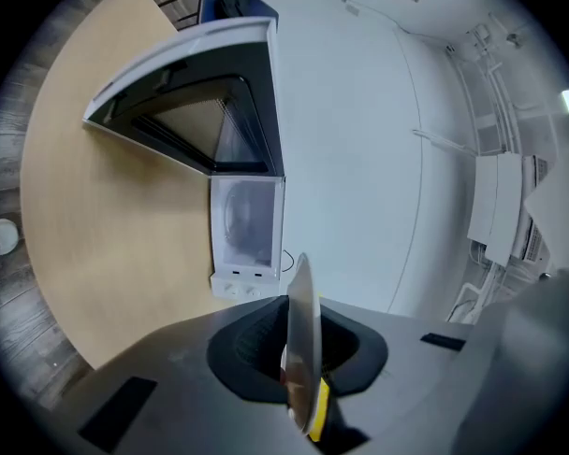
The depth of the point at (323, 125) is 0.763 metres.
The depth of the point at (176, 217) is 0.278 metres.
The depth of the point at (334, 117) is 0.745 metres.
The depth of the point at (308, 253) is 0.958 metres.
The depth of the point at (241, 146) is 0.210 metres.
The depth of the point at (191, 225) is 0.335 metres.
